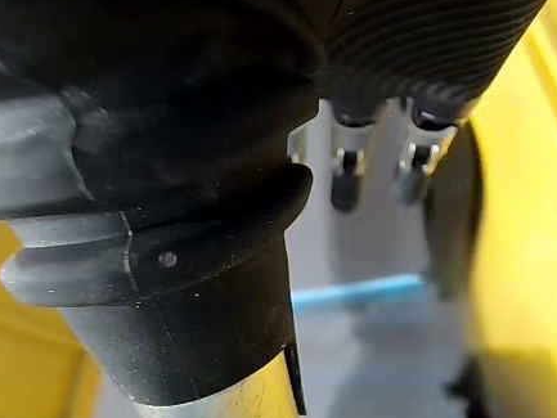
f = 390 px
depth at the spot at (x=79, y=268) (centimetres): 6.1
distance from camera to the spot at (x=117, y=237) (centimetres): 6.2
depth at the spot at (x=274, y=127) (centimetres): 6.5
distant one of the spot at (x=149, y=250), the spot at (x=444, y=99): spot at (x=444, y=99)
